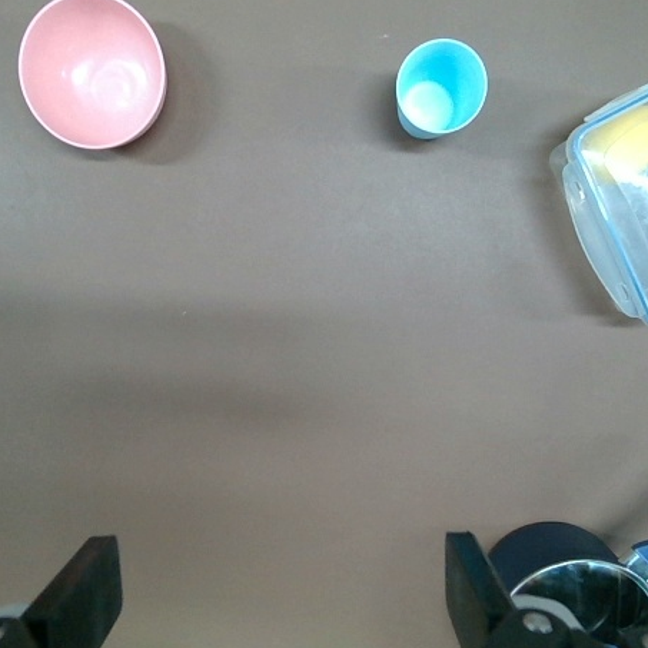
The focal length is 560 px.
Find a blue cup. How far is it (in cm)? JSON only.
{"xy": [442, 82], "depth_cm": 52.2}
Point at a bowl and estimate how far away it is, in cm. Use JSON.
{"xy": [93, 79], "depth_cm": 53.7}
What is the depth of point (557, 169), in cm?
54.1
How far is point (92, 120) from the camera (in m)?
0.540
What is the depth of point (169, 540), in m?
0.627
